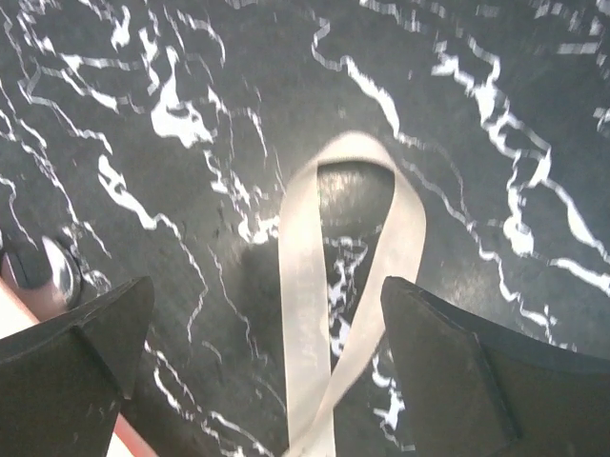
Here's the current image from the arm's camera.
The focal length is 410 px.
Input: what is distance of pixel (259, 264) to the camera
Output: 0.229 m
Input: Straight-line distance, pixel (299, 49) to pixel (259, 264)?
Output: 0.121 m
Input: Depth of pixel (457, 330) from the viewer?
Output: 0.092 m
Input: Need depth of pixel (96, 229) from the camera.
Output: 0.236 m
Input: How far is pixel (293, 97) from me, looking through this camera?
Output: 0.228 m
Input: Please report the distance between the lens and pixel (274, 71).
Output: 0.228 m
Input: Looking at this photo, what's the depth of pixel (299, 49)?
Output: 0.227 m
